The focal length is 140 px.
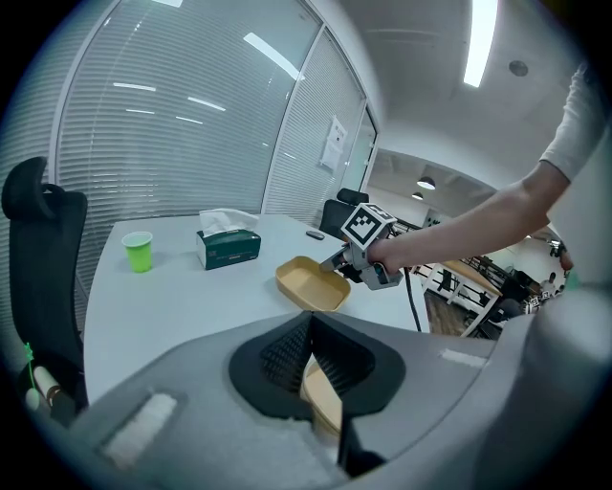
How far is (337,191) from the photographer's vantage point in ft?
5.624

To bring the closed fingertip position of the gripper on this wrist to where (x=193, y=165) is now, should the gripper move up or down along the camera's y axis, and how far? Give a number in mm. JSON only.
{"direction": "up", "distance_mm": 411}

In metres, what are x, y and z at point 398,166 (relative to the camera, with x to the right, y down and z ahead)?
(2.330, -1.989, 3.106)

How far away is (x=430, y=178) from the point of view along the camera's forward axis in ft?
8.980

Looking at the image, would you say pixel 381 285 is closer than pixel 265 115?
Yes

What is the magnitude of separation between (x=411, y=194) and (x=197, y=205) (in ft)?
13.939

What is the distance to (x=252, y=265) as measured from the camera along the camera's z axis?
39.3 cm

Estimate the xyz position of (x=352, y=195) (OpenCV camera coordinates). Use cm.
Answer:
(48.2, -51.4, 148.4)

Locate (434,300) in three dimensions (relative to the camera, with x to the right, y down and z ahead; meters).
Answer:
(2.346, 1.074, 2.055)

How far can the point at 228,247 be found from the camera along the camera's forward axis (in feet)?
1.094

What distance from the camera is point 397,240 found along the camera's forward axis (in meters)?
0.228

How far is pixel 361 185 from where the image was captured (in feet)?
7.940

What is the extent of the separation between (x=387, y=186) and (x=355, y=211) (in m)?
4.023

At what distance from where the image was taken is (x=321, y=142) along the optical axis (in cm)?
111.1

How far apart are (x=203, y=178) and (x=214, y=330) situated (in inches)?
27.30

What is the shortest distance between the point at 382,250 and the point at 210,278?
0.369 meters

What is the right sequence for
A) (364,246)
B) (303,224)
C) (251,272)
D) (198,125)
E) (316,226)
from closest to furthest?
(364,246)
(251,272)
(198,125)
(303,224)
(316,226)

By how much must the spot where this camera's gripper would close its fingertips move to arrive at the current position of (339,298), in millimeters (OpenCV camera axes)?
(69, 78, 218)

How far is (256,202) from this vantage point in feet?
2.915

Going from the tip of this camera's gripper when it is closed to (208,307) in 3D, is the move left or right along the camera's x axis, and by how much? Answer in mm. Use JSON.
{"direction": "left", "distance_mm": 193}

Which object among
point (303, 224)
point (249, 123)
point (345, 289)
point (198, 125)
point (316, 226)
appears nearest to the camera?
point (345, 289)

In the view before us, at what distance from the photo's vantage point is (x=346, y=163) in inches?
63.53

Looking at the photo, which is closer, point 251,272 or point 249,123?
point 251,272

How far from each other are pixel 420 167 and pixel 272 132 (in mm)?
3825

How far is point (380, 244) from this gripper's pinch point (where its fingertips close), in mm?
187

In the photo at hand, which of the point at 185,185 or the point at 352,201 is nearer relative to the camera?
the point at 185,185

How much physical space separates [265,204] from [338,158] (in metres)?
1.007
